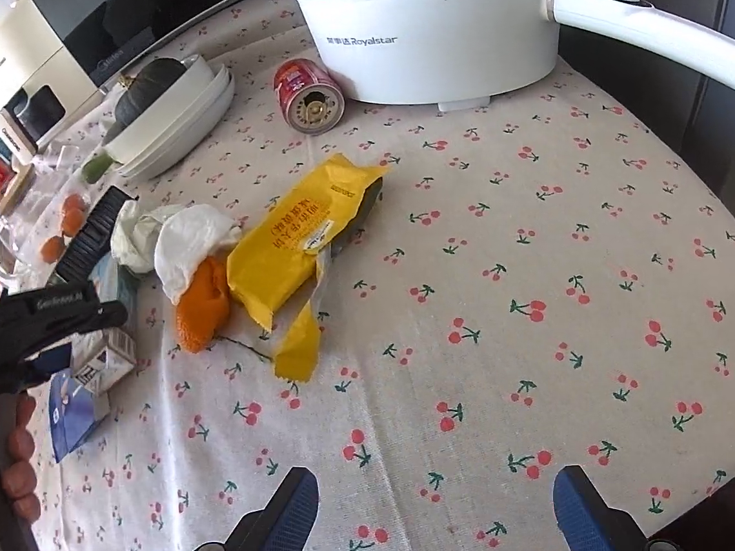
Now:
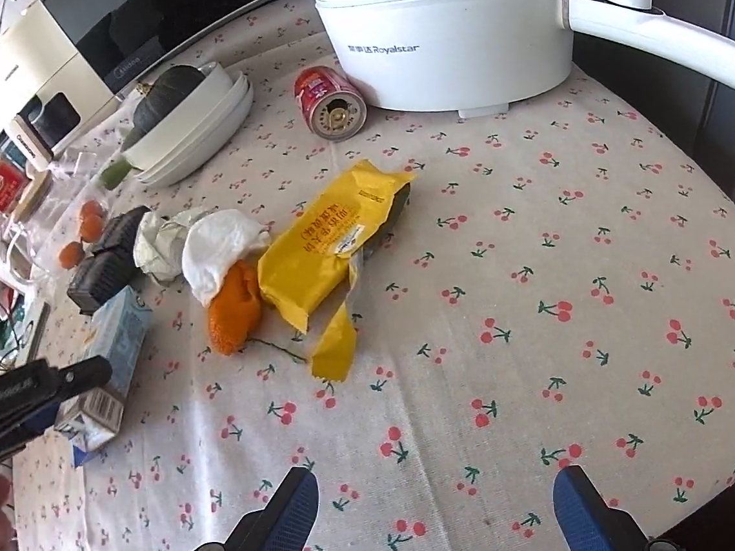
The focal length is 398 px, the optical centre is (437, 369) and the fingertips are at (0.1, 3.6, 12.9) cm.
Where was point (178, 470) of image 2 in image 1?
[149, 469]
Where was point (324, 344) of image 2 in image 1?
[288, 343]
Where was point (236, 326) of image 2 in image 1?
[203, 323]
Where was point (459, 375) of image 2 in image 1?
[425, 377]
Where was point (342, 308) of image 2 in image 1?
[307, 305]
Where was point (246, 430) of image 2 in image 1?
[213, 430]
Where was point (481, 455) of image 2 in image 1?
[445, 461]
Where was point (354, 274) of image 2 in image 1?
[321, 271]
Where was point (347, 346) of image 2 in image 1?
[311, 345]
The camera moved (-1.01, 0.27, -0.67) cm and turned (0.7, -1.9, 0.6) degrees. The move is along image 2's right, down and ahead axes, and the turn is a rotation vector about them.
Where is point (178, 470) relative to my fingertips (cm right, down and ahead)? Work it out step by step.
In image 1: (149, 469)
Lens distortion: too large to triangulate
Estimated depth ≈ 21.5 cm
Right of the camera ≈ -17.0 cm
Down from the camera ≈ 6.6 cm
Offset = (right, down, depth) - fingertips = (-17.0, 6.6, 21.5) - (0.1, 3.6, 12.9) = (-17.1, 3.0, 8.6) cm
Would the fingertips close on that exact spot? no
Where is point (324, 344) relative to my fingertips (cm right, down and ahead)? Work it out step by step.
In image 1: (288, 343)
Lens distortion: too large to triangulate
Estimated depth ≈ 19.1 cm
Right of the camera ≈ -5.6 cm
Down from the camera ≈ -1.2 cm
Offset = (right, down, depth) - fingertips = (-5.6, -1.2, 19.1) - (0.1, 3.6, 12.9) = (-5.7, -4.8, 6.2) cm
Would the fingertips close on that exact spot? no
